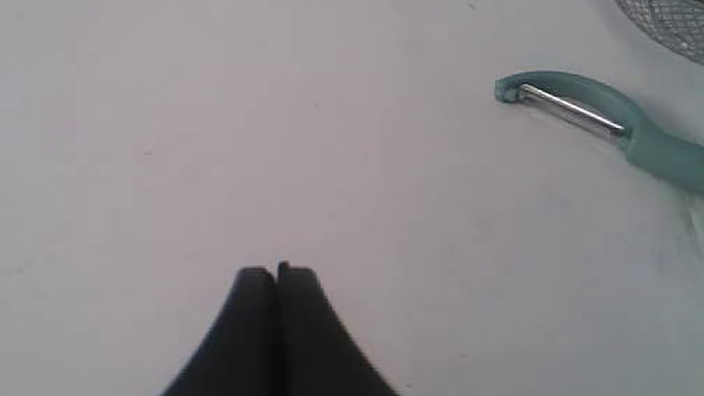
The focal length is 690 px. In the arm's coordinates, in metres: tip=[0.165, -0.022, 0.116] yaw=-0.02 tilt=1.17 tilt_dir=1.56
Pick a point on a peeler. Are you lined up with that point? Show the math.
Peeler: pixel (619, 127)
Where the gripper would land if it went straight down: below the image
Offset right in the image ≈ 0.156 m
Offset up in the image ≈ 0.167 m
Image right, in the arm's axes = (cos(yaw), sin(yaw)) = (cos(-0.02), sin(-0.02)) = (1.000, -0.020)
Image up, in the arm's axes = (-sin(yaw), cos(yaw)) = (0.020, 1.000)
Move = offset right × image right + offset up × image up = 0.156 × (1.000, -0.020) + 0.167 × (0.020, 1.000) = (0.159, 0.164) m
Goal = tip + move = (0.165, -0.022) + (0.159, 0.164) = (0.324, 0.142) m
Length of the move = √(0.159² + 0.164²) = 0.228 m
Lined up (within 0.02 m)? 0.228 ≥ 0.02, so no
